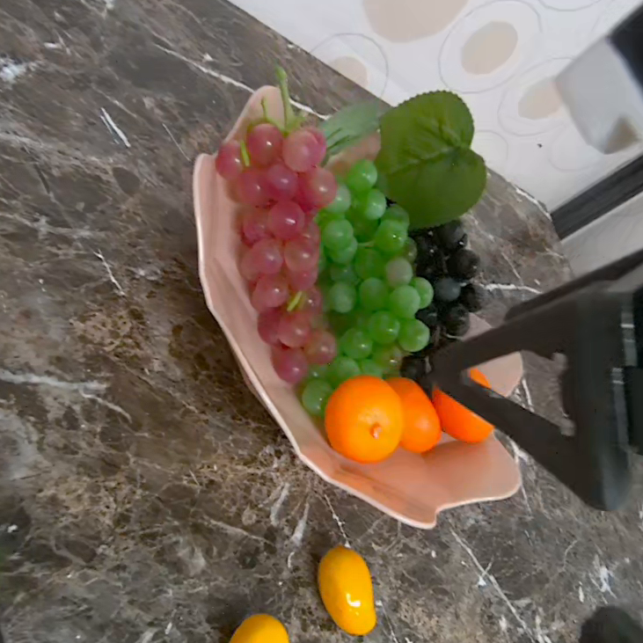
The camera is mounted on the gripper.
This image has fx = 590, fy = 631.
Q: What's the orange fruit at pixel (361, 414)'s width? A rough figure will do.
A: approx. 41 millimetres
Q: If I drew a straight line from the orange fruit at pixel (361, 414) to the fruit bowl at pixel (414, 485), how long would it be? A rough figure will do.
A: approx. 50 millimetres
